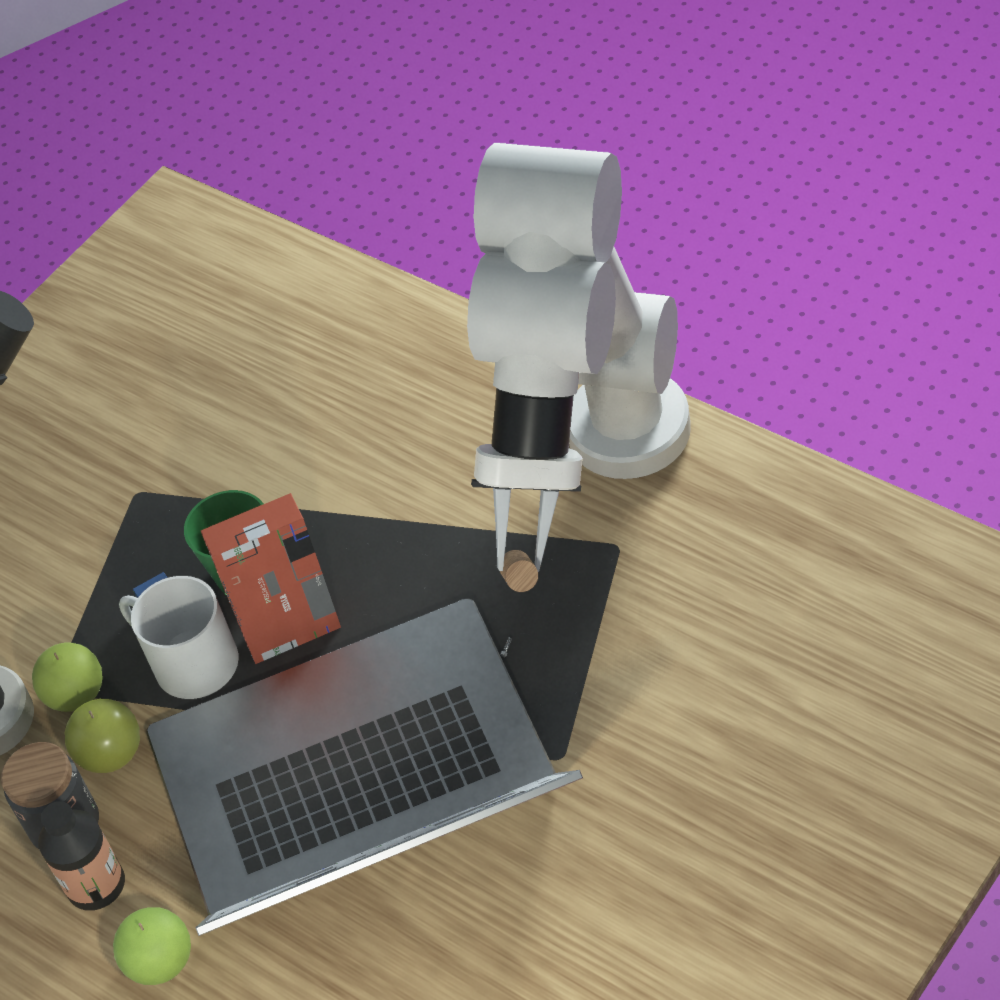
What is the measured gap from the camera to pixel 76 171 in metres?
4.325

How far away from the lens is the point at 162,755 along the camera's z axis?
2373mm

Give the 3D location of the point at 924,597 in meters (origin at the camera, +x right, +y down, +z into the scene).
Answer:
(0.425, 0.098, 2.370)

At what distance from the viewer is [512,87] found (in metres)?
4.290

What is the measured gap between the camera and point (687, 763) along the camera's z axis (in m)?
2.291

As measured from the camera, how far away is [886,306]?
383.1cm

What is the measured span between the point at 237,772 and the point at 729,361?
1665mm

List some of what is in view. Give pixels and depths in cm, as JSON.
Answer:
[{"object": "bottle", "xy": [80, 857], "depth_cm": 221.8}, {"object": "laptop", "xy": [348, 761], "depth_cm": 233.5}]

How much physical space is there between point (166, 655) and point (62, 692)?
0.119 m

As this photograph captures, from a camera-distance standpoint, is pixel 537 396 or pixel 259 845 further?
pixel 259 845

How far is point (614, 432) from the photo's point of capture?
2501 mm

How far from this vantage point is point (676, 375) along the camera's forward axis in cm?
380.6

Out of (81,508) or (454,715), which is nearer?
(454,715)

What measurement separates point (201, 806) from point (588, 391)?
23.08 inches

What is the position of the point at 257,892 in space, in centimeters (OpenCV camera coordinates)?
(-23.1, 37.5, 225.9)

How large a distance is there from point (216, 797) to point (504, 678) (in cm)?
30.8

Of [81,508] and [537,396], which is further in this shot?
[81,508]

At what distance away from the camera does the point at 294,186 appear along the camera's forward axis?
4214 millimetres
